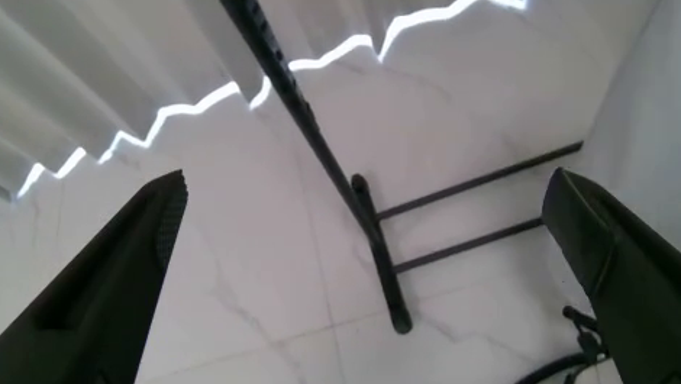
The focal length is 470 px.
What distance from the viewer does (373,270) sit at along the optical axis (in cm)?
108.0

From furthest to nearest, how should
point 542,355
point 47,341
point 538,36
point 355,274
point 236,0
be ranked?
point 538,36
point 355,274
point 542,355
point 236,0
point 47,341

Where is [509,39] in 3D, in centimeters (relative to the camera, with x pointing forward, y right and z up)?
(130.2, 46.1, 41.6)

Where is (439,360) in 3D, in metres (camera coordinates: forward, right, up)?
(0.949, 0.200, -0.339)

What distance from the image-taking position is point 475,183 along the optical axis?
3.665 feet

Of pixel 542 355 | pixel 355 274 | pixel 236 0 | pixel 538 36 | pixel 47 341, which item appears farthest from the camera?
pixel 538 36

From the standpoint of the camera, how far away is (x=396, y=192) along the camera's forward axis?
3.834 feet

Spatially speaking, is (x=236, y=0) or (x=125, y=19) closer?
(x=236, y=0)

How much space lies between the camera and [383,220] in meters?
1.136

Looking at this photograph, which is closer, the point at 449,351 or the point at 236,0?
the point at 236,0

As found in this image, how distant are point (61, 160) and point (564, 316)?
1494mm

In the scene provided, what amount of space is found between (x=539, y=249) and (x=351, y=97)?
0.653m

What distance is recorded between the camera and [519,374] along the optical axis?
89.9cm

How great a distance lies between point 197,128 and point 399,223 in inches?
28.33

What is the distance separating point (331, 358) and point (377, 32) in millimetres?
907

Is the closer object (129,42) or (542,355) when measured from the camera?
(542,355)

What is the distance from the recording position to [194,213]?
50.58 inches

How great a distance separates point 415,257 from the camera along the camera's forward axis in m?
1.070

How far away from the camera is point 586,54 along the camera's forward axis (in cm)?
121.6

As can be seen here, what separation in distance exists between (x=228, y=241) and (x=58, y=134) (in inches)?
26.15

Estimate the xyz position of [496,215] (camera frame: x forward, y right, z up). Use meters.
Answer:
(1.068, 0.350, -0.053)

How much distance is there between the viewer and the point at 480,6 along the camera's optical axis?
138.6 centimetres

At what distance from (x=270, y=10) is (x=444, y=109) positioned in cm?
54.1
